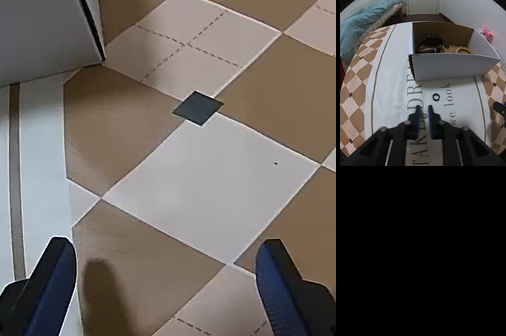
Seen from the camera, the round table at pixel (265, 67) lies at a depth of 15.6 cm.
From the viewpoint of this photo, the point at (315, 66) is 15.5 cm away.
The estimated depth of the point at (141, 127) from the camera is 15.2 cm.
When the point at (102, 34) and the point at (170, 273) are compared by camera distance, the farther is the point at (102, 34).
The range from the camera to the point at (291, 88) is 15.3 cm.
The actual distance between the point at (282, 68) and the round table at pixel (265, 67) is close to 0.7 cm.
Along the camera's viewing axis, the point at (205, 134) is 15.0 cm out.
